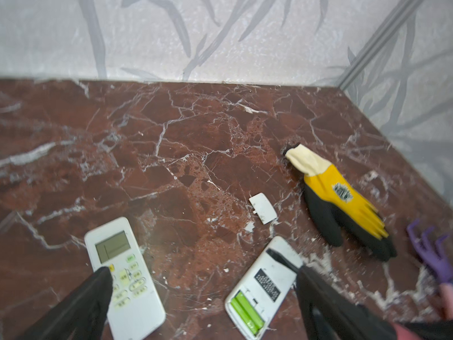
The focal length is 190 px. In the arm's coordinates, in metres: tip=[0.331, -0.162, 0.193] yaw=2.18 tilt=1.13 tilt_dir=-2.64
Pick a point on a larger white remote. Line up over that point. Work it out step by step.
Larger white remote: pixel (136, 313)
Where the gripper would land: (169, 306)
Offset right in the picture: about -0.038 m
Offset up in the picture: about -0.007 m
Picture right, in the arm's axes = (cos(yaw), sin(yaw)) = (cos(2.18), sin(2.18)) = (-0.572, 0.820)
Picture up, in the arm's axes = (-sin(yaw), cos(yaw)) = (-0.820, -0.572)
Move = offset right * picture right + offset up * picture up = -0.038 * (-0.572, 0.820) + (-0.007) * (-0.820, -0.572) = (0.027, -0.027) m
New position = tip + move = (0.331, -0.162) + (0.027, -0.027) = (0.358, -0.189) m
Length of the move = sqrt(0.027^2 + (-0.027)^2) = 0.038 m
Lined up to begin with (within 0.02 m)? 0.038 >= 0.02, so no
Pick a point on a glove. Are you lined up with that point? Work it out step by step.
Glove: pixel (338, 207)
Where the gripper would land: (169, 306)
Offset right in the picture: about 0.291 m
Offset up in the picture: about 0.142 m
Picture right, in the arm's axes = (cos(yaw), sin(yaw)) = (cos(2.18), sin(2.18)) = (-0.572, 0.820)
Picture up, in the arm's axes = (-sin(yaw), cos(yaw)) = (-0.820, -0.572)
Move = offset right * picture right + offset up * picture up = 0.291 * (-0.572, 0.820) + 0.142 * (-0.820, -0.572) = (-0.283, 0.157) m
New position = tip + move = (0.331, -0.162) + (-0.283, 0.157) = (0.048, -0.005) m
Length of the move = sqrt((-0.283)^2 + 0.157^2) = 0.324 m
Lined up (within 0.02 m)? 0.324 >= 0.02, so no
